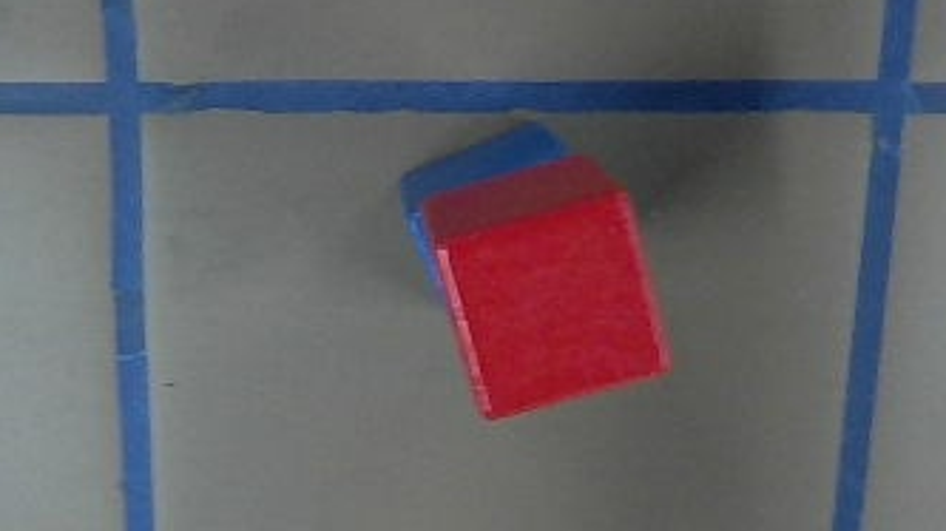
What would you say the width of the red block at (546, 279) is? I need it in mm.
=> About 49 millimeters
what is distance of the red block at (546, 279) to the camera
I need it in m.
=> About 0.324 meters
